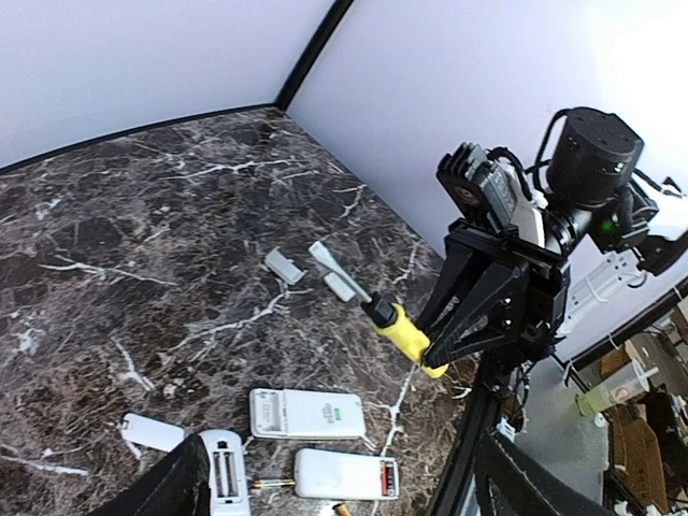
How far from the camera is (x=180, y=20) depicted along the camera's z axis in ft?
1.500

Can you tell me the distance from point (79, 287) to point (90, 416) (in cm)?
14.5

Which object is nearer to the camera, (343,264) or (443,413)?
(443,413)

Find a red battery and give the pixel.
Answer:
(387,476)

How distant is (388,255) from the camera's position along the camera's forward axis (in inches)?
27.10

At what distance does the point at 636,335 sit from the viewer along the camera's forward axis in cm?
66.0

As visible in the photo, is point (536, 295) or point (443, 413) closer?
point (536, 295)

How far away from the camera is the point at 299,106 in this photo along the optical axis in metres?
0.907

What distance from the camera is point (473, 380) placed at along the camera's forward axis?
1.951 feet

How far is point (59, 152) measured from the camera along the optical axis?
16.56 inches

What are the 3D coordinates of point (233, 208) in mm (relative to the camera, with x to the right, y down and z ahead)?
(-155, -79, 548)

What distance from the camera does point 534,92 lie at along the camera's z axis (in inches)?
24.30

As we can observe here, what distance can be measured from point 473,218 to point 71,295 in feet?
1.300

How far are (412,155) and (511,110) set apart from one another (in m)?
0.251

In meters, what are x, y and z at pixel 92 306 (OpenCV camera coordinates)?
(-0.261, 0.051, 0.338)

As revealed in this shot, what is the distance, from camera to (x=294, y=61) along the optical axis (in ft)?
2.650

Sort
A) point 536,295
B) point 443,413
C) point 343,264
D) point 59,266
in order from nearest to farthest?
point 536,295 → point 59,266 → point 443,413 → point 343,264

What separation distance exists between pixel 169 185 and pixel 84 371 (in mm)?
305
